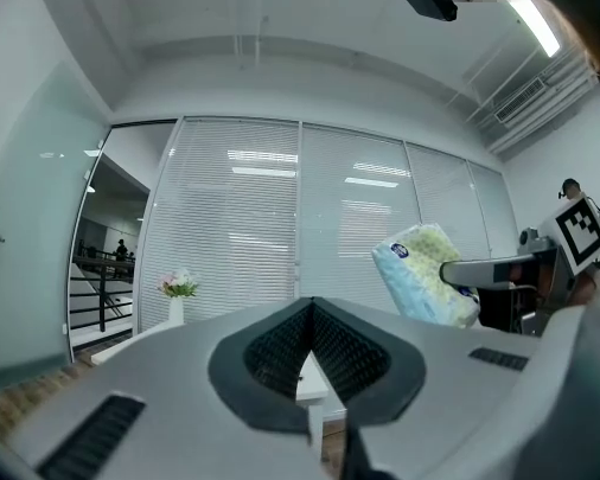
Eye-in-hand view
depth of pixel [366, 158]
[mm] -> 1404 millimetres
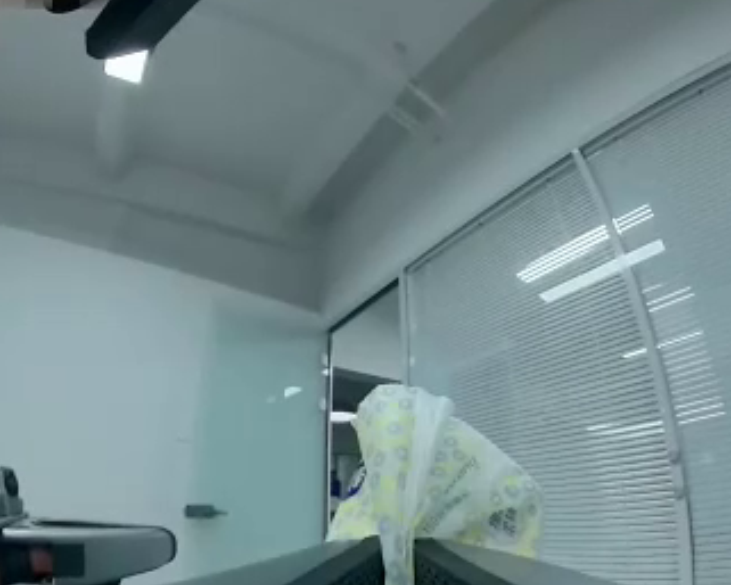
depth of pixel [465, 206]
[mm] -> 1726 millimetres
